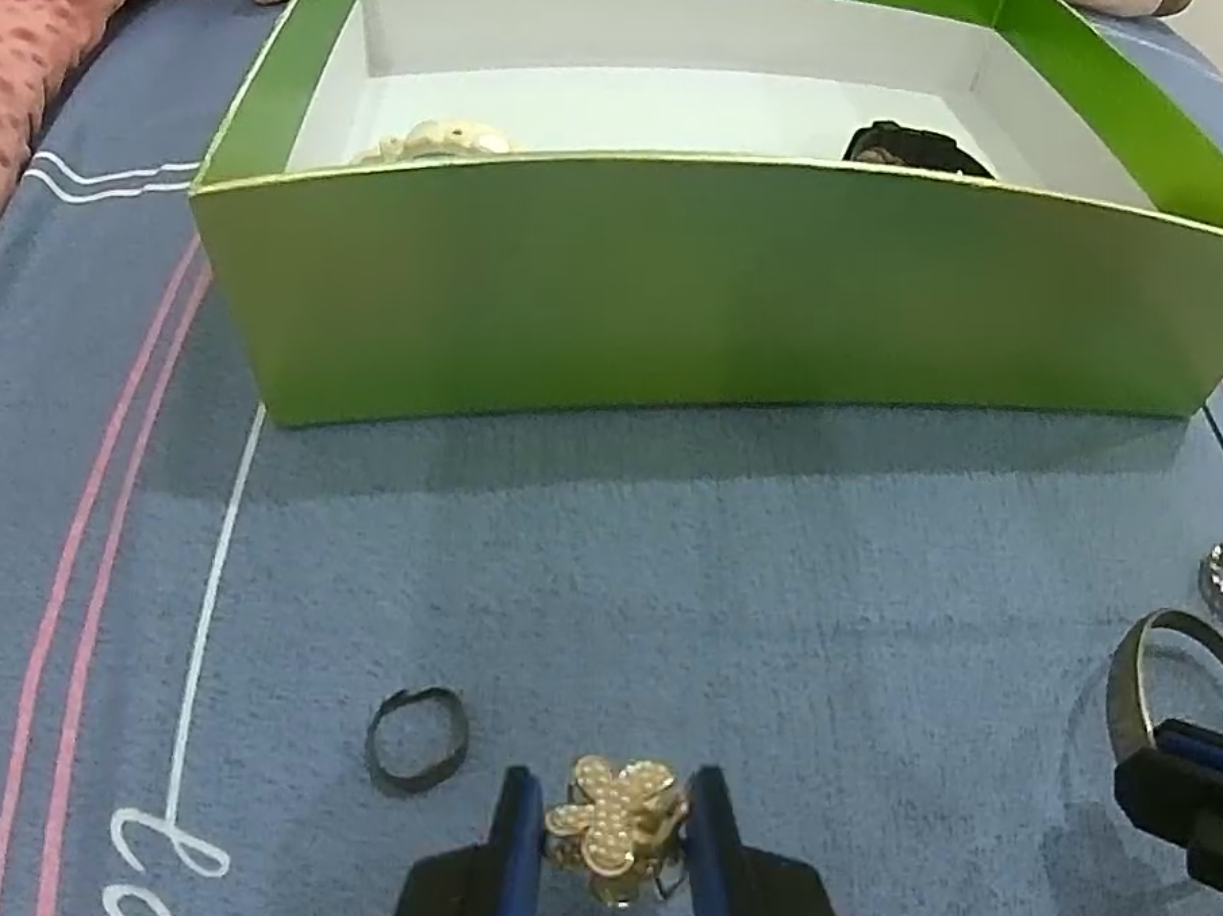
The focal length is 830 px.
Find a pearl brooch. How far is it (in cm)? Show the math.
Pixel: (616, 827)
Endpoints: (596, 895), (629, 761)
Size in the image = √((629 - 596)² + (895 - 761)²) = 138 px
Actual size ≈ 2.1 cm
Depth = focal length · actual size / size in the image = 830 · 2.1 / 138 = 12.6 cm
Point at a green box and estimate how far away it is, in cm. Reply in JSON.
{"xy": [718, 291], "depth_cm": 16.7}
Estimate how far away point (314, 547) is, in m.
0.176
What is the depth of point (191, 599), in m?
0.168
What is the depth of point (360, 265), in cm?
15.1
